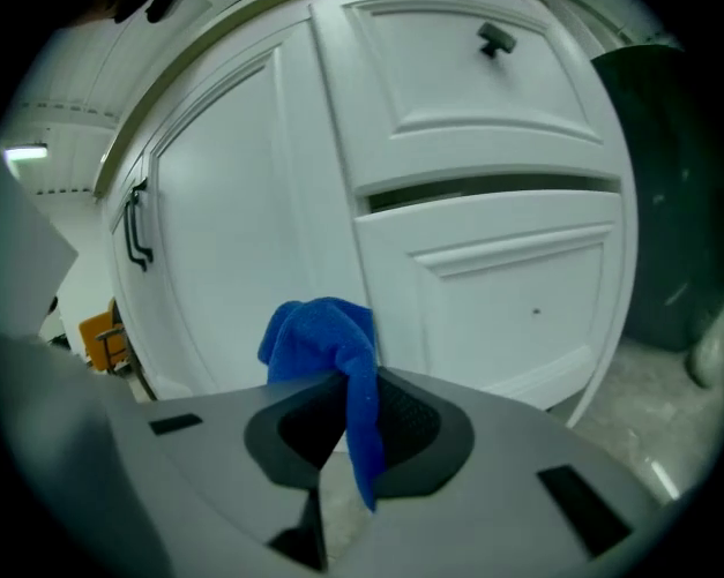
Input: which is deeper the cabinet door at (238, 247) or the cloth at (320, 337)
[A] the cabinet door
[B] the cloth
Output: A
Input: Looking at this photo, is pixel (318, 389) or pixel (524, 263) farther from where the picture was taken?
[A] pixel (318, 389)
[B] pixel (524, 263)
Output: B
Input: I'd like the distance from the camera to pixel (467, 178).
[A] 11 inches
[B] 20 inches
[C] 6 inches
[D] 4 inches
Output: D
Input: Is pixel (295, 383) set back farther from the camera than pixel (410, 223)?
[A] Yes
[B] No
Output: B
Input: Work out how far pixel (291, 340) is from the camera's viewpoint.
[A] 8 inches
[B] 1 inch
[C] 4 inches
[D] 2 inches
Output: C
